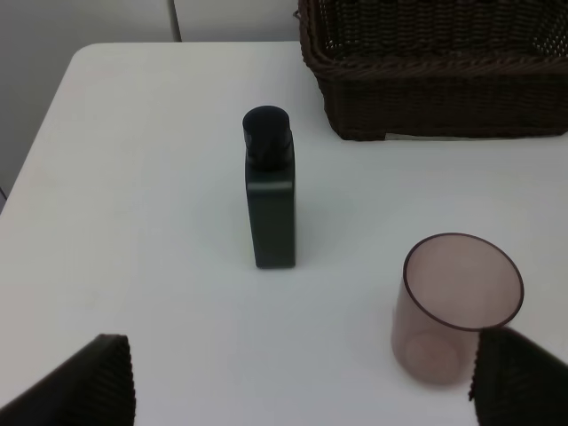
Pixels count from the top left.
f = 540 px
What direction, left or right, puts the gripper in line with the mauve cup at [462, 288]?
right
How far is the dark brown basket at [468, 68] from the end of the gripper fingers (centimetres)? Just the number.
38.0
